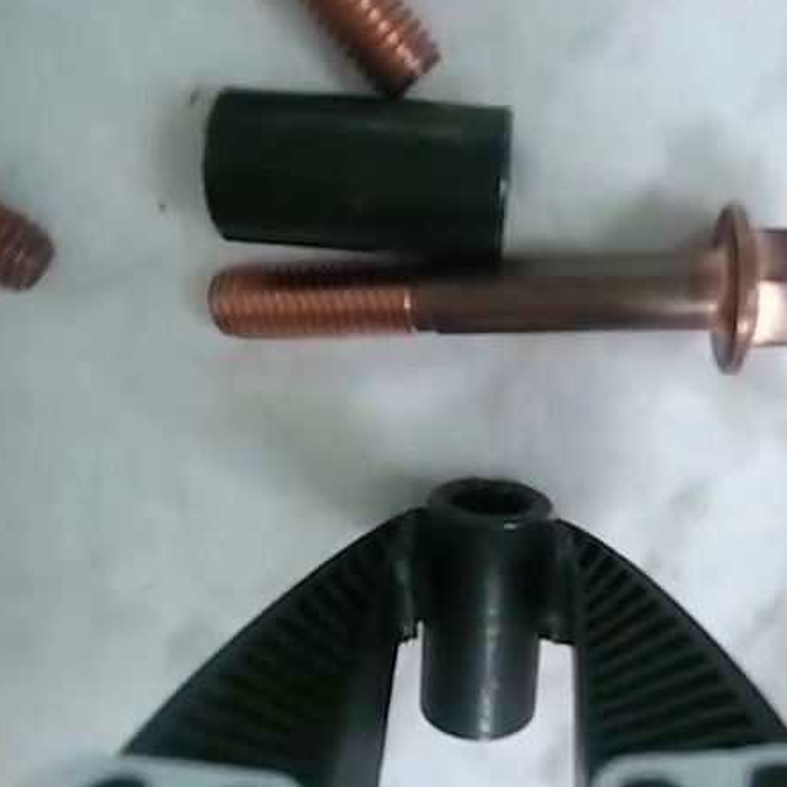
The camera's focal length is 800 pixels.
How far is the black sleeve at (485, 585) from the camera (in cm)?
12.0
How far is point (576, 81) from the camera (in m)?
0.101
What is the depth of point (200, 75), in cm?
10.2
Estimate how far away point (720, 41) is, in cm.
9.9
